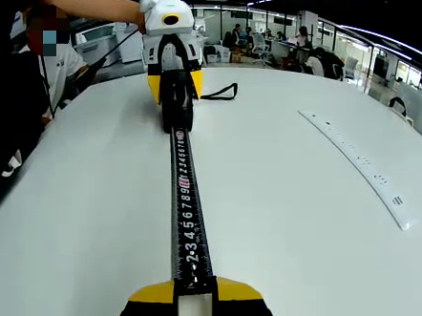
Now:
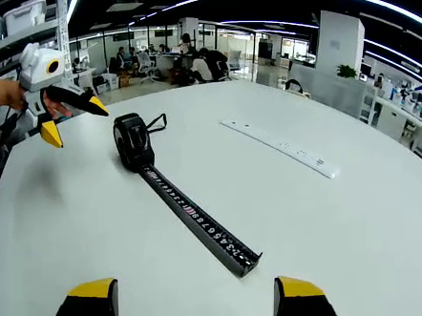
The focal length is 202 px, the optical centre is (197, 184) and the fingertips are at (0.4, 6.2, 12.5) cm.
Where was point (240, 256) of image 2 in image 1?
[193, 265]
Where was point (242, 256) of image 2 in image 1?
[195, 266]
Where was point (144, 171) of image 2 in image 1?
[174, 131]
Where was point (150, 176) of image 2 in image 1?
[175, 135]
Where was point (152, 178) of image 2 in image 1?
[176, 138]
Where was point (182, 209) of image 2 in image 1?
[177, 178]
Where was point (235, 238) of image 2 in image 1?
[205, 239]
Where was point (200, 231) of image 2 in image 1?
[174, 210]
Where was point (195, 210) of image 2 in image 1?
[190, 185]
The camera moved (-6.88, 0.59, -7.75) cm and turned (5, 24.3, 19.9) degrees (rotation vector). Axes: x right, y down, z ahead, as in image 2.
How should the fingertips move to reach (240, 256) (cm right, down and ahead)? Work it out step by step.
Same point in image 1: (193, 265)
Lens distortion: small
With the camera's turn undone = (193, 265) rotated by (-5, -24.3, -19.9) degrees = (137, 305)
Parallax in x = 137 - 240 = -103 px
Pixels from centre = 137 - 197 = -60 px
Depth = (focal length · move right - pixels from centre · move ahead) / parallax = (202 · (-6.88) - (-60) · (-7.75)) / (-103) = (-1389.76 - 465) / (-103) = -1854.76 / (-103) = 18.0 cm
Right of the camera ≈ 4.0 cm
Down from the camera ≈ 6.8 cm
From the fingertips = (right, down, depth) - fingertips = (4.0, 6.8, 18.0) - (0.4, 6.2, 12.5) = (3.6, 0.6, 5.5) cm
Between the fingers? no
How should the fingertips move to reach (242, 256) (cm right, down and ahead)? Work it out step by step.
Same point in image 1: (195, 266)
Lens distortion: small
With the camera's turn undone = (195, 266) rotated by (-5, -24.3, -19.9) degrees = (140, 305)
Parallax in x = 140 - 242 = -102 px
Pixels from centre = 140 - 197 = -57 px
Depth = (focal length · move right - pixels from centre · move ahead) / parallax = (202 · (-6.88) - (-57) · (-7.75)) / (-102) = (-1389.76 - 441.75) / (-102) = -1831.51 / (-102) = 18.0 cm
Right of the camera ≈ 4.2 cm
Down from the camera ≈ 6.8 cm
From the fingertips = (right, down, depth) - fingertips = (4.2, 6.8, 18.0) - (0.4, 6.2, 12.5) = (3.8, 0.6, 5.5) cm
Between the fingers? no
